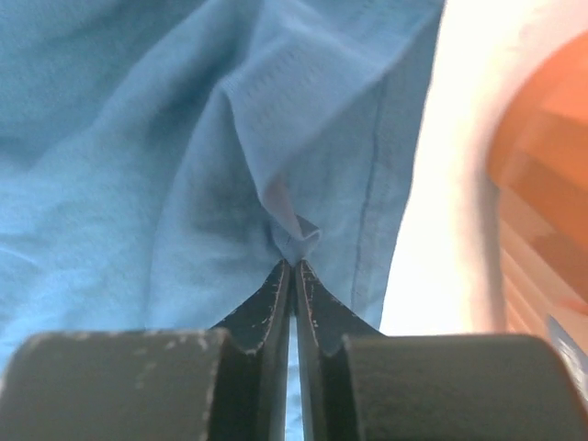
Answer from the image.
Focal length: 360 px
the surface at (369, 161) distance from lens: 175 millimetres
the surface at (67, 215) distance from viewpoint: 167 millimetres
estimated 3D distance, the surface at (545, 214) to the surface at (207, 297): 152 millimetres
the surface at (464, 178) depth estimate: 175 millimetres
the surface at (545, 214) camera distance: 120 millimetres
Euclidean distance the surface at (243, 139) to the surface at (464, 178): 108 millimetres
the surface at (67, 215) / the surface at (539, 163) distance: 196 millimetres
